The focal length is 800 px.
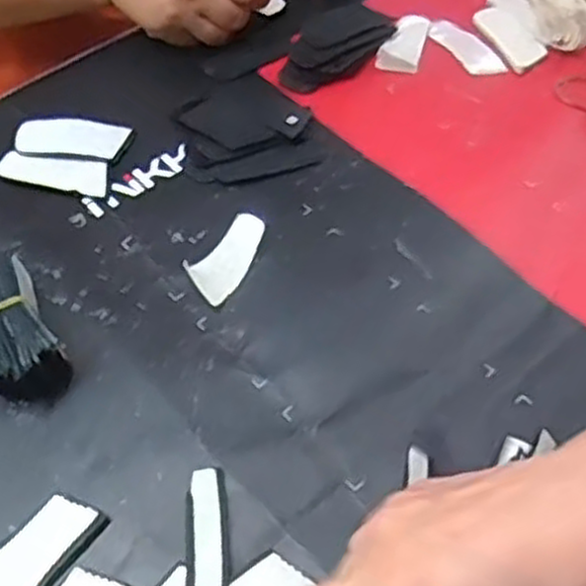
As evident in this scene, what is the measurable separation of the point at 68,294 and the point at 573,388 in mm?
269

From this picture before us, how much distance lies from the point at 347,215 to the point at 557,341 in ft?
0.450

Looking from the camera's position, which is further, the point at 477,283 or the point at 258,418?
the point at 477,283

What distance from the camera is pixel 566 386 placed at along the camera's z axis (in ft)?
1.345

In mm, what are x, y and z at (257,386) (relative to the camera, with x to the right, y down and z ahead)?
(-18, 47, 401)

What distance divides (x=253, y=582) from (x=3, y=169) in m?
0.293

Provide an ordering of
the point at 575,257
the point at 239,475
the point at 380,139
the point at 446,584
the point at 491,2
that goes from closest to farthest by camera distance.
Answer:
1. the point at 446,584
2. the point at 239,475
3. the point at 575,257
4. the point at 380,139
5. the point at 491,2

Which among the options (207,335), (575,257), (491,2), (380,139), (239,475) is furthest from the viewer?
(491,2)

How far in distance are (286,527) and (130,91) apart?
0.303 metres

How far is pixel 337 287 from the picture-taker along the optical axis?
44.1 cm

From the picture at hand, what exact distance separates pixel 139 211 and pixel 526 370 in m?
0.236

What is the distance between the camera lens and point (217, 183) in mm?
485

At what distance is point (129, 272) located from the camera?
1.452ft

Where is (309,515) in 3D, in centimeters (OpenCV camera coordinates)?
(0.8, 10.1, 36.5)

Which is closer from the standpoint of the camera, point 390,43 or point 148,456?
point 148,456

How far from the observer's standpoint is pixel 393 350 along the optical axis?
0.420 metres

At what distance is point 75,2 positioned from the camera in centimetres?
54.3

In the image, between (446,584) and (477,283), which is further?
(477,283)

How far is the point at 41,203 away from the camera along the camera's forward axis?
47.1 cm

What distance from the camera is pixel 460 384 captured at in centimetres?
41.0

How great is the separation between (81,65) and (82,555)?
0.328 metres

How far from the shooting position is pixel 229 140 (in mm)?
499

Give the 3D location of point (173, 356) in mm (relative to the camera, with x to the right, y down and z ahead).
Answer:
(-62, 33, 410)
